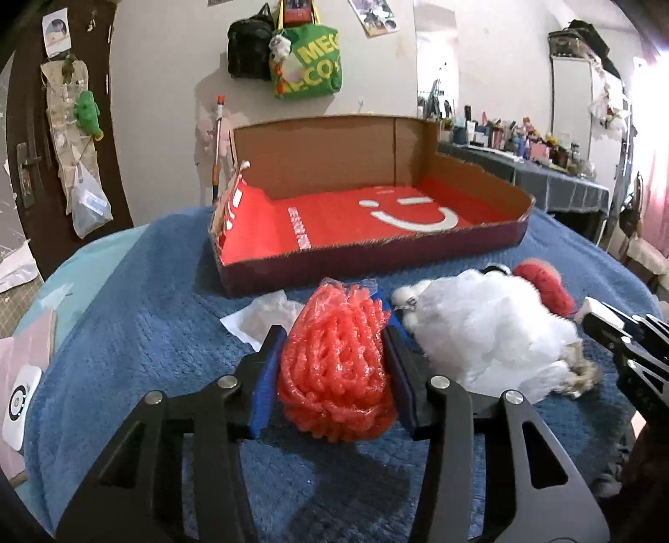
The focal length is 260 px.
- What is the depth value of the spot at pixel [415, 423] in cm?
- 6.1cm
- Camera-wise, the shallow cardboard box at [376, 261] or the spot at pixel [314, 188], which is closer?
- the shallow cardboard box at [376, 261]
- Along the camera's depth axis, how much farther is the blue blanket at [138, 318] than the spot at pixel [446, 316] in cm?
- 6.6cm
- How far away does the white tissue at [264, 318] sit from the point where this was shot in cm?
- 18.7cm
- Which sits closer to the camera, the spot at pixel [210, 367] or the spot at pixel [413, 70], in this frame?
- the spot at pixel [210, 367]
- What is the depth value of the spot at pixel [377, 117] in cm?
- 39.3cm
